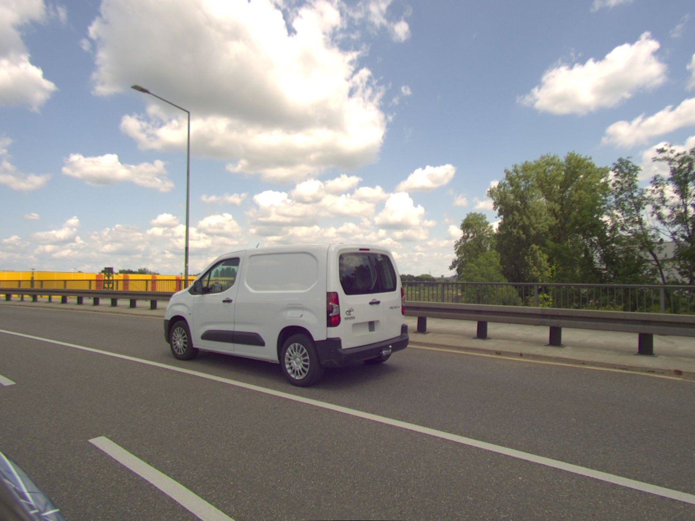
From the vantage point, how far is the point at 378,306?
15.2 ft

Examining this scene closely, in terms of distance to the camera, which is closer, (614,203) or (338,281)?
(338,281)

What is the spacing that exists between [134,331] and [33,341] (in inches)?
78.7

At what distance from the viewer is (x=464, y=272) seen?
5590mm

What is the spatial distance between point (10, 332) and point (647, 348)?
14175 millimetres

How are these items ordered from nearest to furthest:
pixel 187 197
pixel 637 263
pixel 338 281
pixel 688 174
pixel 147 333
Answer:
pixel 338 281 < pixel 147 333 < pixel 187 197 < pixel 688 174 < pixel 637 263

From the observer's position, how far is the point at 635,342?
756 cm

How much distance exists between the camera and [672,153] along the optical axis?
31255mm

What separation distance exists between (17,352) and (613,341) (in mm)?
11096

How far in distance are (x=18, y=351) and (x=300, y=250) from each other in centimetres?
653

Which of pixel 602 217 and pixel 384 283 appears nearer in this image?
pixel 384 283

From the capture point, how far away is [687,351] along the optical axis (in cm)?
671

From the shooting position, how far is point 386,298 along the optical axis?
459 centimetres

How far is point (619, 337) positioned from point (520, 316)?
2.51 metres

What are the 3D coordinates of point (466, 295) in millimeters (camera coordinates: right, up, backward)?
(1528, -436, -5516)

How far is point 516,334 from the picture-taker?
28.9ft

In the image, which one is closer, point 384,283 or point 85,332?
point 384,283

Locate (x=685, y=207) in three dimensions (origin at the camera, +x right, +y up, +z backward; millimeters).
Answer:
(24859, 3760, -31160)

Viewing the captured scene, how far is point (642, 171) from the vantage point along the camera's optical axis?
33625 mm

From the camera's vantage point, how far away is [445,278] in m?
5.01

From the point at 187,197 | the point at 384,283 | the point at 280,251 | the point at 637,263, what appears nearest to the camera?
the point at 384,283

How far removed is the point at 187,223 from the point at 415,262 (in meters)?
16.9

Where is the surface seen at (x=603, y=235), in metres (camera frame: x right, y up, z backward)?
(19.51, 1.85, -32.43)
